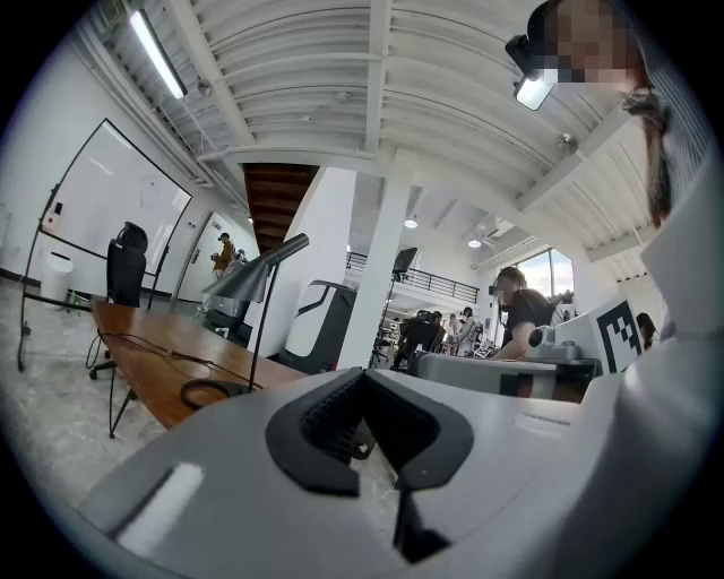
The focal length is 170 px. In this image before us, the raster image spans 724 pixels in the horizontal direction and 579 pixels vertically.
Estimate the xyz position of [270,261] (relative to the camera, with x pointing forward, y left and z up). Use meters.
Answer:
(0.428, 0.244, 0.069)

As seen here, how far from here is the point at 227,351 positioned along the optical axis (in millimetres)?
661

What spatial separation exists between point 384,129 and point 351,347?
2.11 meters

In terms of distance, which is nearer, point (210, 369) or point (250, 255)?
point (210, 369)

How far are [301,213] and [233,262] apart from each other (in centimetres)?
165.8

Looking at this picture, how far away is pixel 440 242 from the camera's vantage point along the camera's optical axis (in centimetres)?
777.5

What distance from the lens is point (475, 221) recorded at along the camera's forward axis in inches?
240.95

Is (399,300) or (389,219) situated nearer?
(389,219)

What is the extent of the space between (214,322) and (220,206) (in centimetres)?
271.3

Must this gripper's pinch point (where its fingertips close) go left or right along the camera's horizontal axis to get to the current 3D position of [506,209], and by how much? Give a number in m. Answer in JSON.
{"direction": "right", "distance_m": 1.735}

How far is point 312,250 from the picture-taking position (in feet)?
7.07

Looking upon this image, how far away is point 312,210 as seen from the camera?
5.956 feet

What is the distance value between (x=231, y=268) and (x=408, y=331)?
10.146ft

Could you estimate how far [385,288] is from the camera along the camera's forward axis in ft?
4.15

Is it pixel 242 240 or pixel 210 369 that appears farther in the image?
pixel 242 240

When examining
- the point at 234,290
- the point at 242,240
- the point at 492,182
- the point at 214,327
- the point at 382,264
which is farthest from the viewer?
the point at 242,240

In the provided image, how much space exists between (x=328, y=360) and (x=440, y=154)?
245.8 cm

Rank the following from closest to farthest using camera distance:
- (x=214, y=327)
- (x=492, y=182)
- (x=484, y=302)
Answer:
(x=492, y=182)
(x=214, y=327)
(x=484, y=302)

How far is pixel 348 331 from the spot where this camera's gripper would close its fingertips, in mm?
1133

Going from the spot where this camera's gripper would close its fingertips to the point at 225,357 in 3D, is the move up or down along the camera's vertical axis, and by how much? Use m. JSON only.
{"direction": "down", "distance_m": 0.249}

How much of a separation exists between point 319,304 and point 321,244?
1103 millimetres

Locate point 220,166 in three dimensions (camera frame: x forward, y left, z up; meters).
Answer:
(2.019, 2.377, 2.036)

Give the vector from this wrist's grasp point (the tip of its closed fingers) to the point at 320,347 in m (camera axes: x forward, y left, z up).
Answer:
(1.470, 0.401, -0.533)

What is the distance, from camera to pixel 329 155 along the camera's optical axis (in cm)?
161.9

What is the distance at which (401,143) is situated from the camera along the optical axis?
1505mm

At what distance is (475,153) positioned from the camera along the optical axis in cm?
130.9

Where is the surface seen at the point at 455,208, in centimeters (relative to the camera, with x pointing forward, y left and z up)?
(593.8, -372.9, 313.2)
